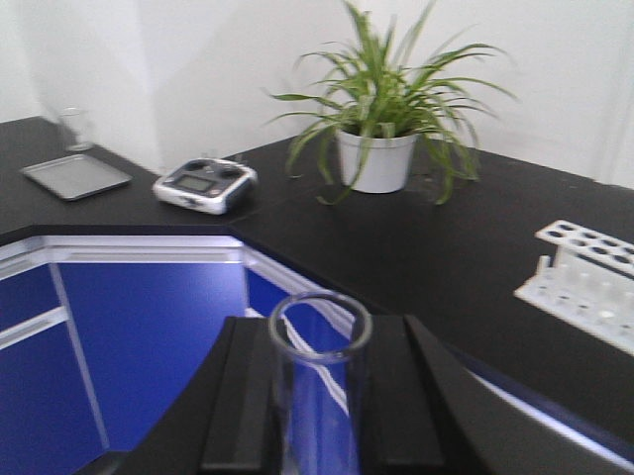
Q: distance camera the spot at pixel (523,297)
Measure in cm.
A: 72.0 centimetres
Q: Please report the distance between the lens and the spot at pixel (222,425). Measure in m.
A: 0.079 metres
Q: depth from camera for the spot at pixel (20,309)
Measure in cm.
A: 97.4 centimetres
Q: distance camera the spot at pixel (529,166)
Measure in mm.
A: 1197 millimetres
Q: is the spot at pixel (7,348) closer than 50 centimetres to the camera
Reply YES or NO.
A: NO
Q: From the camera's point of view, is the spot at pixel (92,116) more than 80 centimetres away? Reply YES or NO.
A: YES
